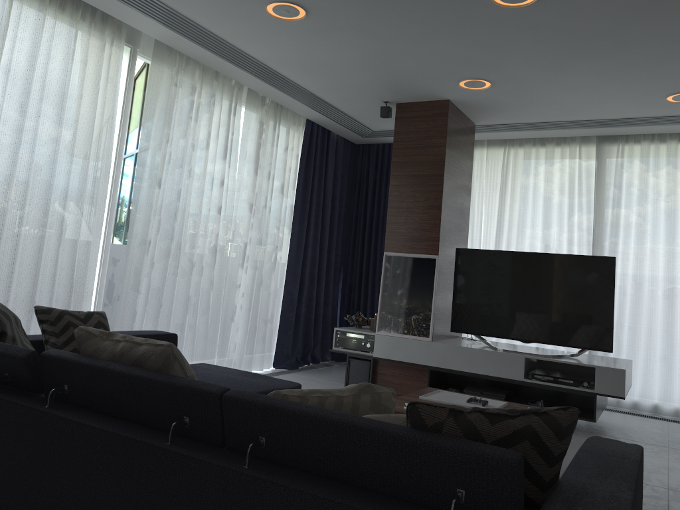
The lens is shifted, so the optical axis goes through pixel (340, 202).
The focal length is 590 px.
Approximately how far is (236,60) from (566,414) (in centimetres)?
380

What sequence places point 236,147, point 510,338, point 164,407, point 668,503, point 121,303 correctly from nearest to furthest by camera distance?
1. point 164,407
2. point 668,503
3. point 121,303
4. point 510,338
5. point 236,147

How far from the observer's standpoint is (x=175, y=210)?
14.8 ft

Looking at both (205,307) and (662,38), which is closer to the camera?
(662,38)

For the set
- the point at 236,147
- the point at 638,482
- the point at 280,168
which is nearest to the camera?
the point at 638,482

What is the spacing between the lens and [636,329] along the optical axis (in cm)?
537

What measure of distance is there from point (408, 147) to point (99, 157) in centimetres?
253

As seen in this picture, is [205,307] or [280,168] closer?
[205,307]

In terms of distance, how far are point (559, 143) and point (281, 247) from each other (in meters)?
3.03

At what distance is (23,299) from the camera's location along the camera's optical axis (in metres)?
3.56

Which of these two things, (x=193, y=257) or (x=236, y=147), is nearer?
(x=193, y=257)

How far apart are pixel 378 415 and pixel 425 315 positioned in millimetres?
3337

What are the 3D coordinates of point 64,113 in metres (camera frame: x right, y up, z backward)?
(-1.75, 0.57, -3.73)

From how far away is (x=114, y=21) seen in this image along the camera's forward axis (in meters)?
4.06

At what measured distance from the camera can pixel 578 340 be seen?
440cm

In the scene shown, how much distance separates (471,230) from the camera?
20.7 ft

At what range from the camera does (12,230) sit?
11.5ft

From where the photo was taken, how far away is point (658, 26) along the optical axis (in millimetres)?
3396

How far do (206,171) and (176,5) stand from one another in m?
1.47

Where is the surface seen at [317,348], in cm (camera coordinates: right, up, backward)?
(-25, -158, -635)

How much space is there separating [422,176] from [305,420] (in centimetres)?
373

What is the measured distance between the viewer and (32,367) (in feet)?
6.68

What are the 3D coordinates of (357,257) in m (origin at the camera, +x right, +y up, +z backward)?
(0.20, -0.64, -6.83)
